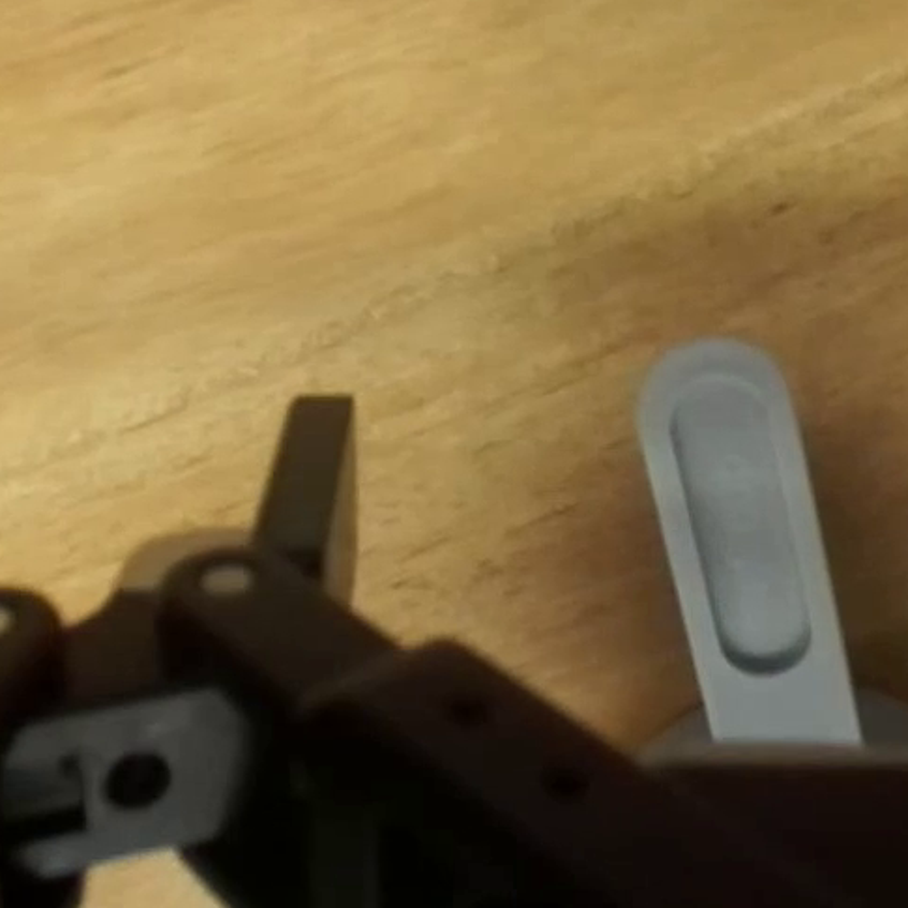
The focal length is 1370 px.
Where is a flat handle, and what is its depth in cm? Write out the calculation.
Pixel: (746, 540)
Edges: (669, 567), (821, 532)
Apparent span = √((821 − 669)² + (567 − 532)²) = 156 px
True span ≈ 1.9 cm
Distance from the camera = focal length × true span ÷ apparent span = 1370 × 1.9 ÷ 156 = 16.7 cm
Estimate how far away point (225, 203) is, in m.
0.215
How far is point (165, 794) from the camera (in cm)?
11.5
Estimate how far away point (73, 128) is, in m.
0.211
